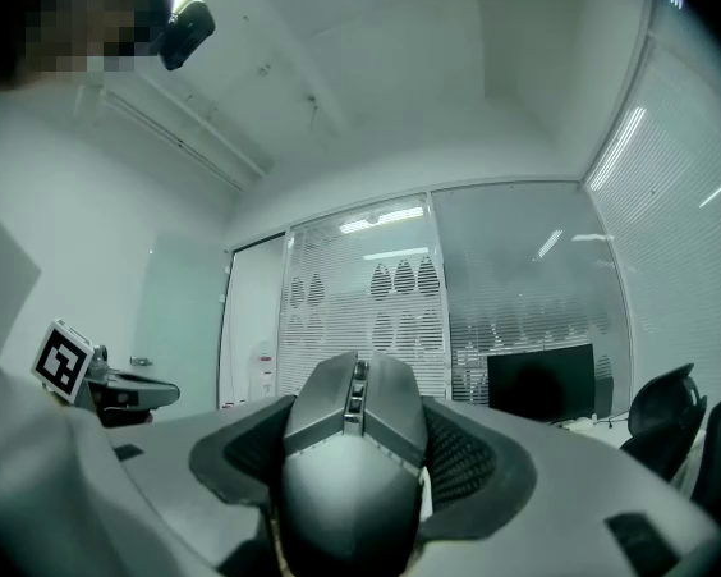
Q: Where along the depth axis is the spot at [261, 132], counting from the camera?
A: 1.67 meters
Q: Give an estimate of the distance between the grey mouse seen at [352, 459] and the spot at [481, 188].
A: 1.58 meters
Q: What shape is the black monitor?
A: Rectangular
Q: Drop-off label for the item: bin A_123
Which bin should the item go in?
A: Bin A_123
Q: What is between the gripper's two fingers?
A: A grey computer mouse
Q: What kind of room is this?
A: Office
